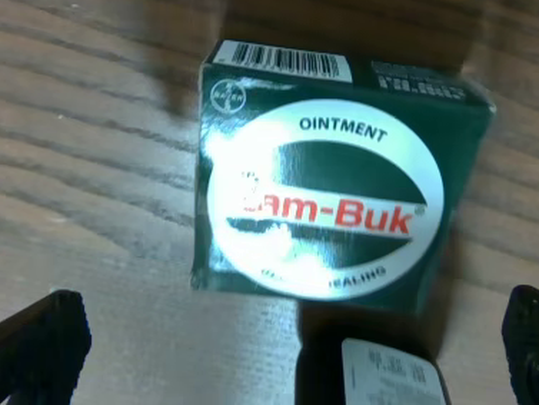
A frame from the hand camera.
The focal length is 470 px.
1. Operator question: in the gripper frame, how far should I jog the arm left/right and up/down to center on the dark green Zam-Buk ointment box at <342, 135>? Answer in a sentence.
The in-plane displacement from the gripper axis to the dark green Zam-Buk ointment box at <342, 135> amounts to 0.014 metres right and 0.031 metres up.
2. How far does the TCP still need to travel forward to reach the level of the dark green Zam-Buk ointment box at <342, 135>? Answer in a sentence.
Along the tool axis, the dark green Zam-Buk ointment box at <342, 135> sits beyond the tool tip by 0.020 metres.
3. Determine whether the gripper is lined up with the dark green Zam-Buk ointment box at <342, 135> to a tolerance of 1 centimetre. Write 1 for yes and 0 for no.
0
